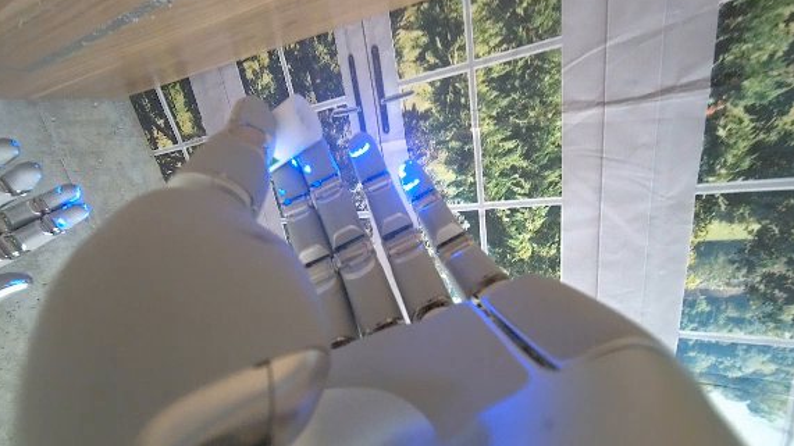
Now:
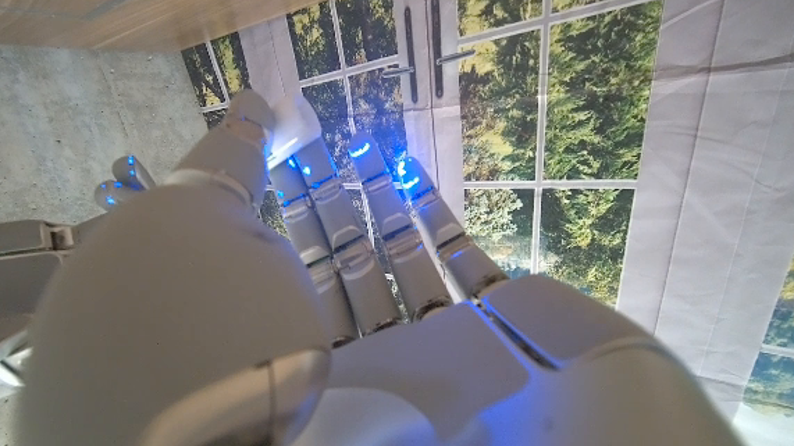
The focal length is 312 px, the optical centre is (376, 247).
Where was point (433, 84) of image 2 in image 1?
[379, 121]
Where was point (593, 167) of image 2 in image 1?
[524, 188]
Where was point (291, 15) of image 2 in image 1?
[241, 62]
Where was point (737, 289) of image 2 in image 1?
[653, 285]
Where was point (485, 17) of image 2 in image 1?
[420, 62]
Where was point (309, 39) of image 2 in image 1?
[260, 83]
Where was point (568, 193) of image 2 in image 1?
[507, 212]
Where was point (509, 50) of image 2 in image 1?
[443, 90]
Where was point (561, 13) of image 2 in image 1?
[482, 59]
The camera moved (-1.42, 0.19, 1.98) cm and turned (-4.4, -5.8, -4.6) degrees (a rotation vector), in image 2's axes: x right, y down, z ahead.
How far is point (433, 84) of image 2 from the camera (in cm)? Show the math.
Same point in image 1: (379, 121)
Lens distortion: small, but non-square pixels can throw off triangulation
Depth ≈ 49.2 cm
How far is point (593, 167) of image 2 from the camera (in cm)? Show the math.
Same point in image 1: (524, 188)
Lens distortion: small
Without the rotation = (524, 188) rotated by (4.4, 5.8, 4.6) degrees = (573, 173)
Parallax in x = 573 - 593 = -20 px
Pixels from centre = 573 - 376 = 197 px
Depth = (focal length * move right - pixels from centre * move ahead) / parallax = (312 * (-1.42) - 197 * 1.98) / (-20) = (-443.04 - 390.06) / (-20) = -833.1 / (-20) = 41.7 cm
